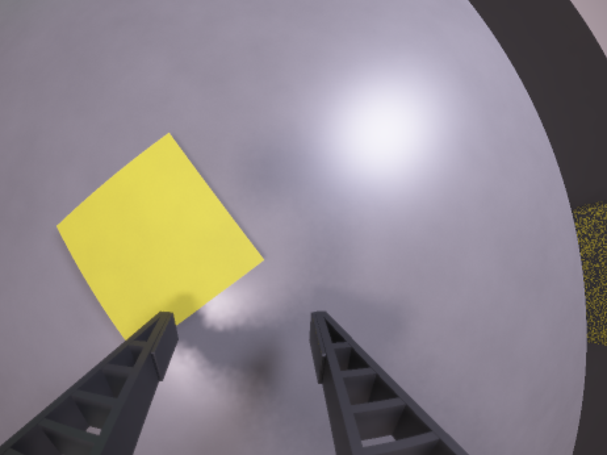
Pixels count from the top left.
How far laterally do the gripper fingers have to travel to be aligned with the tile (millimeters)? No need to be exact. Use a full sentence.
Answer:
The sideways correction needed to align the end effector with the tile is 41 mm left.
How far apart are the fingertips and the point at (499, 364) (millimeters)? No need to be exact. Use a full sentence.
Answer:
Measured from the fingertips, the point at (499, 364) is 174 mm away.
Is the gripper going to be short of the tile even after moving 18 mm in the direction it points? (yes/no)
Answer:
yes
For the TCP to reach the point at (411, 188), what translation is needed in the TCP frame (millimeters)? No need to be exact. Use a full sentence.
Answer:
The TCP reaches the point at (411, 188) after a tool-frame translation of 89 mm right, 47 mm up and 52 mm forward.
